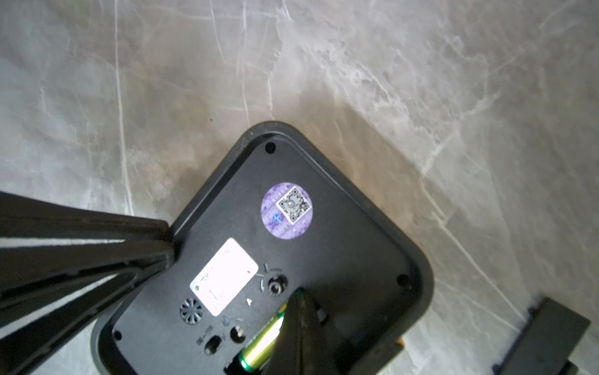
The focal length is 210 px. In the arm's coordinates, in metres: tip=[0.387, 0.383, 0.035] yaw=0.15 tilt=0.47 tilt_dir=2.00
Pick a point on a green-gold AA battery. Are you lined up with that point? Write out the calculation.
Green-gold AA battery: pixel (262, 341)
Going straight down, the gripper lands at: (306, 274)
Gap right in the image ≈ -0.017 m
Gap up in the image ≈ -0.017 m
Image right, in the arm's axes = (cos(yaw), sin(yaw)) = (cos(0.15), sin(0.15)) = (0.989, 0.149)
Image up, in the arm's axes = (-sin(yaw), cos(yaw)) = (-0.149, 0.989)
Move = gap right × image right + gap up × image up = -0.017 × (0.989, 0.149) + (-0.017) × (-0.149, 0.989) = (-0.014, -0.019) m
New position = tip + move = (0.387, 0.383) + (-0.014, -0.019) = (0.373, 0.364) m
Length of the move = √((-0.014)² + (-0.019)²) = 0.024 m
Lined up (within 0.02 m)? 0.024 ≥ 0.02, so no
